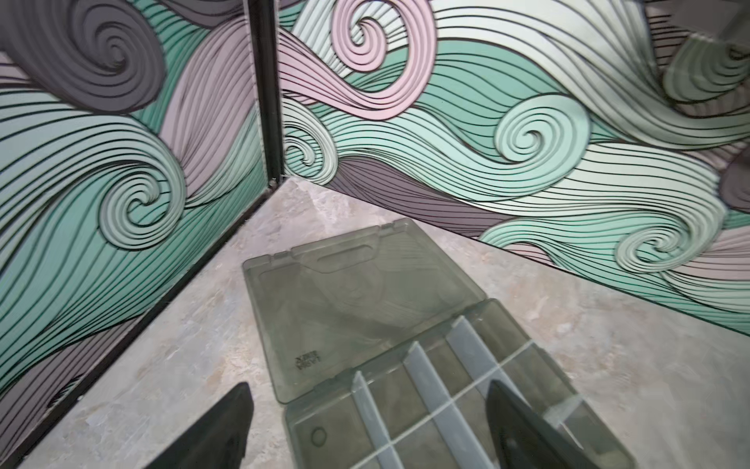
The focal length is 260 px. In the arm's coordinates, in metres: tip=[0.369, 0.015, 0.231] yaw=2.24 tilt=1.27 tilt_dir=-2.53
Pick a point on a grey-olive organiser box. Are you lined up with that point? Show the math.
Grey-olive organiser box: at (389, 342)
Spot straight below the gripper: (330, 467)
Error right in the image ~ 0.062 m
Error up in the image ~ 0.117 m
Image right, in the arm's axes = (cos(yaw), sin(yaw)) = (cos(2.24), sin(2.24)) = (-0.620, 0.784)
Image up, in the arm's axes = (-sin(yaw), cos(yaw)) = (-0.784, -0.620)
Move = error right * image right + error up * image up = 0.062 * (-0.620, 0.784) + 0.117 * (-0.784, -0.620) = (-0.130, -0.024) m
Target = tip + move = (0.369, 0.015) + (-0.130, -0.024) = (0.239, -0.009) m
Distance to move = sqrt((-0.130)**2 + (-0.024)**2) = 0.132 m
Lined up (within 0.02 m)? 0.132 >= 0.02, so no
